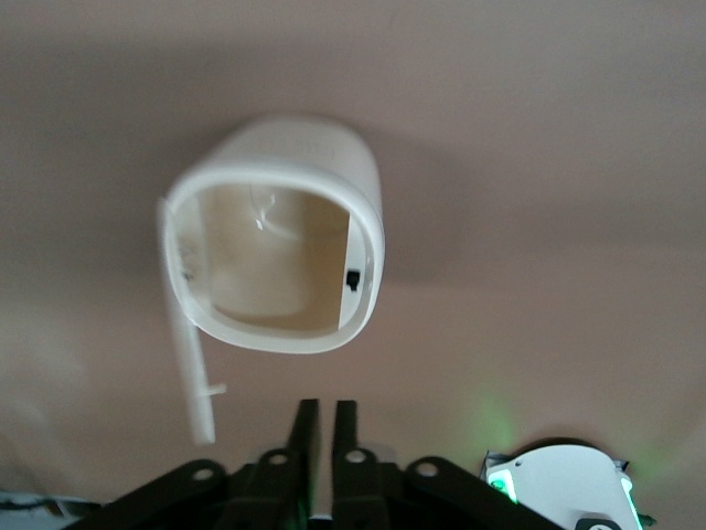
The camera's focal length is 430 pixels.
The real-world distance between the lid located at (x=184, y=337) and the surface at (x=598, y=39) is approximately 47 centimeters.
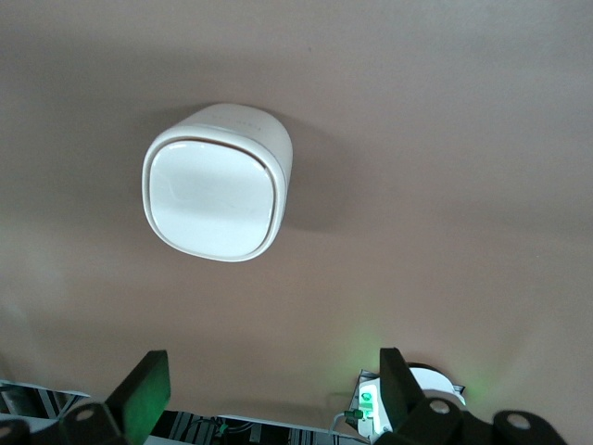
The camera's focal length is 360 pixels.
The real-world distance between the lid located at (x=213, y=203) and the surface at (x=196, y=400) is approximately 56 centimeters.
